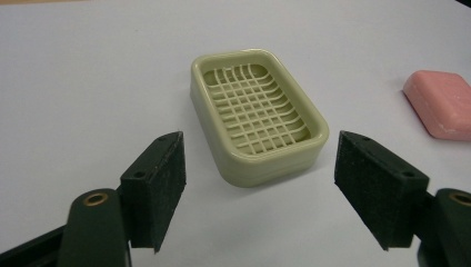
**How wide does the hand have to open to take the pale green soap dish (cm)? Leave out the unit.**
9.0

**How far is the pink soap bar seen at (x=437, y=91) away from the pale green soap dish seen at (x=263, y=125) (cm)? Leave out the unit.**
17.9

